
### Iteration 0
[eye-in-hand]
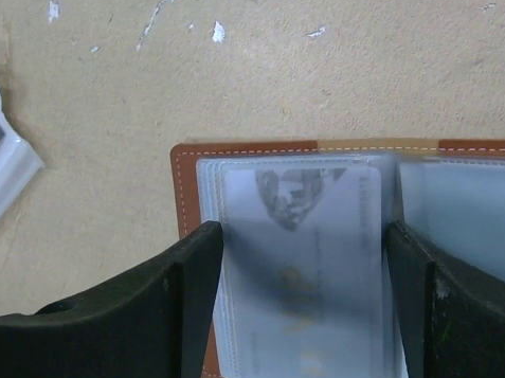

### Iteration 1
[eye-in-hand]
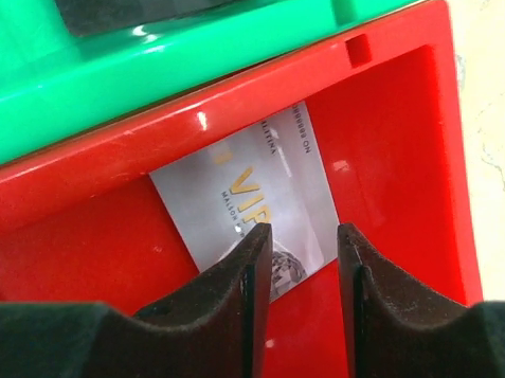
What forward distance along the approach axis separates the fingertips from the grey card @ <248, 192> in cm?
Something like 2.4 cm.
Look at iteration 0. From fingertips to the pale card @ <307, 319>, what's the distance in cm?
Something like 3.3 cm.
